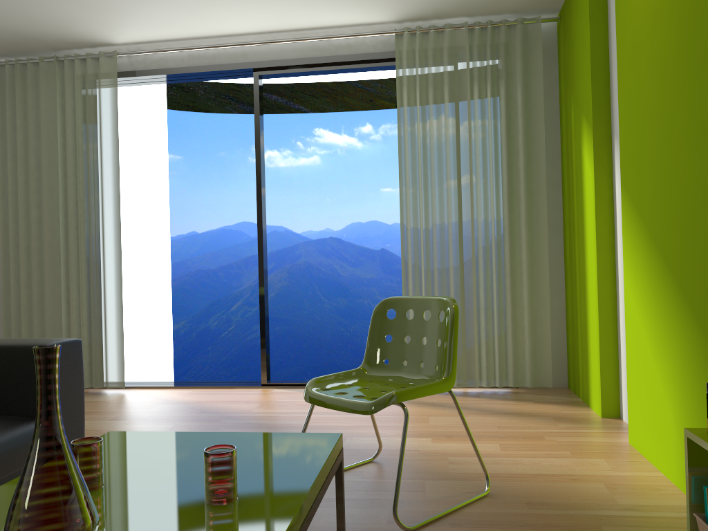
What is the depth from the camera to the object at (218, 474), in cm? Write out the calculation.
Edges: (219, 444), (221, 505)
Real size across the view ≈ 14.3 cm
Apparent size = √((221 − 219)² + (505 − 444)²) = 61 px
Focal length ≈ 610 px
Distance from the camera = focal length × real size / apparent size = 610 × 14.3 / 61 = 143.0 cm
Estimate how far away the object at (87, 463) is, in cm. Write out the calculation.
Edges: (89, 436), (90, 491)
Real size across the view ≈ 13.7 cm
Apparent size = √((90 − 89)² + (491 − 436)²) = 55 px
Distance from the camera = focal length × real size / apparent size = 610 × 13.7 / 55 = 151.9 cm
